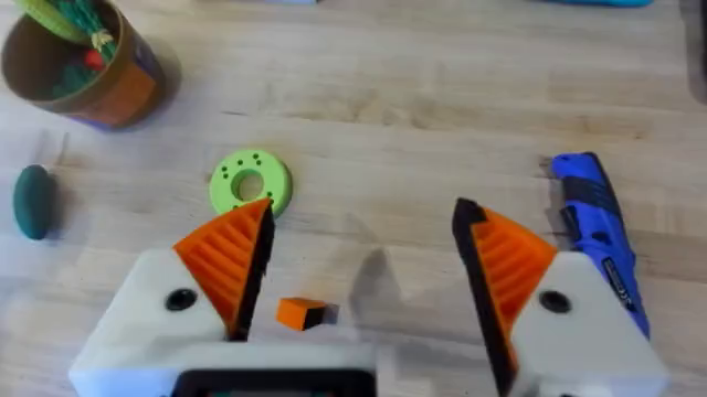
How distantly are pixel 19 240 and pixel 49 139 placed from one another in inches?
5.10

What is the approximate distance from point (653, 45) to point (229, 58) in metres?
0.502

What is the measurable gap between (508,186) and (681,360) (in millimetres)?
222

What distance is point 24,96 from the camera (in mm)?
424

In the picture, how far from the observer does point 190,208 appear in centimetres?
46.6

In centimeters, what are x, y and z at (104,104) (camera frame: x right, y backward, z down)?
(-27.4, -43.5, -9.5)

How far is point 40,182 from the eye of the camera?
1.551ft

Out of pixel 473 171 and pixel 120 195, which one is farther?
pixel 120 195

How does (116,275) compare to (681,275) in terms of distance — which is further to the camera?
(116,275)

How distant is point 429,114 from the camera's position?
46.6 cm

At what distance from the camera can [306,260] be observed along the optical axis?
437mm

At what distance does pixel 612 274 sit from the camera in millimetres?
363

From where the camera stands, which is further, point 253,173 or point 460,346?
point 253,173

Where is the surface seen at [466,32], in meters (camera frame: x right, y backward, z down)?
(0.131, -0.488, -0.194)

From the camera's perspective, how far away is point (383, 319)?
1.358 ft

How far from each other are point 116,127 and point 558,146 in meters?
0.512

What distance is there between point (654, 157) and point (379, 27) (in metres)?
0.341

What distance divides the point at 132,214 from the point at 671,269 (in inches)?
22.82

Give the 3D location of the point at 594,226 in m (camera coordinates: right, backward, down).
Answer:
(0.222, -0.379, 0.032)

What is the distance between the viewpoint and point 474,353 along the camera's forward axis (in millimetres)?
397

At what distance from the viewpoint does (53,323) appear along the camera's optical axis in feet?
1.471
